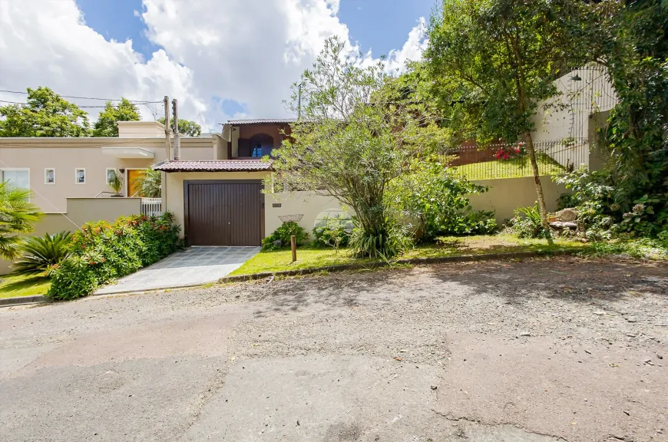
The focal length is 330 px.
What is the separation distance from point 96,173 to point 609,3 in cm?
2105

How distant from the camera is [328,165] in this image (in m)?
7.09

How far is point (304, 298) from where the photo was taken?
5078mm

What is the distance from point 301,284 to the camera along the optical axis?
6.04m

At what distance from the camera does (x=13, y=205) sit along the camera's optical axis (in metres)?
7.76

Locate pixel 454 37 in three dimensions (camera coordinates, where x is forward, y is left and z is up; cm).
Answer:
(796, -287, 439)

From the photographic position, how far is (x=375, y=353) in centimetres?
307

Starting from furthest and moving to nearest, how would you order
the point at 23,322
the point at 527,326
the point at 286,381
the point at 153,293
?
1. the point at 153,293
2. the point at 23,322
3. the point at 527,326
4. the point at 286,381

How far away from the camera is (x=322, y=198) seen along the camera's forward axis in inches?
414

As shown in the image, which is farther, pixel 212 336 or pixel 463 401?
pixel 212 336

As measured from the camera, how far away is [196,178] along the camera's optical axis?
439 inches

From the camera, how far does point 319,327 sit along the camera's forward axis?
12.5ft

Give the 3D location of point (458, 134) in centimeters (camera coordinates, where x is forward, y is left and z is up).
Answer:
(1003, -373, 260)

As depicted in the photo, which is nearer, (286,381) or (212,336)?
(286,381)

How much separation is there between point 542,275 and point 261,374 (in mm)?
4770

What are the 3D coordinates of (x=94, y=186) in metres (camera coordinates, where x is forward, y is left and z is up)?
(17.25, 12.40, 1.81)

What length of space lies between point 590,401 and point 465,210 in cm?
901

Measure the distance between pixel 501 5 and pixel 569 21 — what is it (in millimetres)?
1587

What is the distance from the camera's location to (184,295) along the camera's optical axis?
19.6 ft

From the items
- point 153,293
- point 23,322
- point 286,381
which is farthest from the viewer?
point 153,293

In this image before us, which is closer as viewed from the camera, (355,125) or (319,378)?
(319,378)

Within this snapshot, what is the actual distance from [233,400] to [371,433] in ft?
3.54

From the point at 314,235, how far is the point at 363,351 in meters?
7.47
